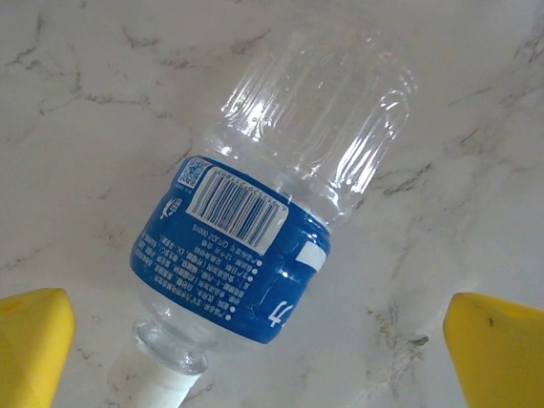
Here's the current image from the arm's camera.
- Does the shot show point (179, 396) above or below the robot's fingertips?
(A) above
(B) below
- B
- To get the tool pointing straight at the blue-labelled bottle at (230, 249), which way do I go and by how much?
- 0.9 cm left / 0.1 cm up.
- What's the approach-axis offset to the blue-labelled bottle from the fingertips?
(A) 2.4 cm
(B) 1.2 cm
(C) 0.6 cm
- A
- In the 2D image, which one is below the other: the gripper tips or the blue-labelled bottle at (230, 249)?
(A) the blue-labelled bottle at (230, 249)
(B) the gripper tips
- B
